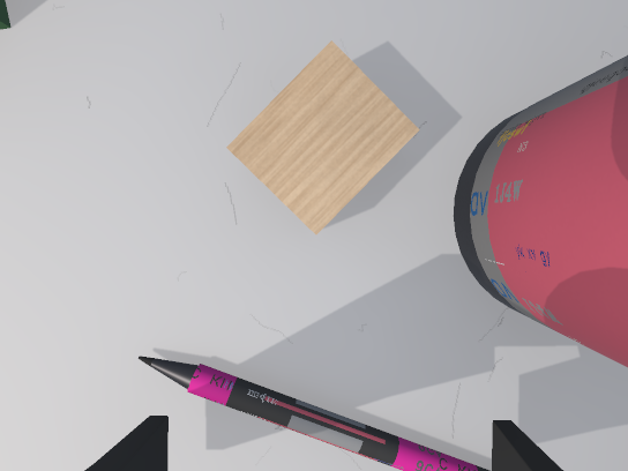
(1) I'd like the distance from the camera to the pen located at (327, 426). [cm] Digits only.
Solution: 12.5
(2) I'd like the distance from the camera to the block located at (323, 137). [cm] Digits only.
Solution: 10.5
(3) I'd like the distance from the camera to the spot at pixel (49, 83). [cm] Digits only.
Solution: 12.9
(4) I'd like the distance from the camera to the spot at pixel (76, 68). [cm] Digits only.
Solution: 12.9
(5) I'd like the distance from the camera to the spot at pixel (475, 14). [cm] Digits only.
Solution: 12.5
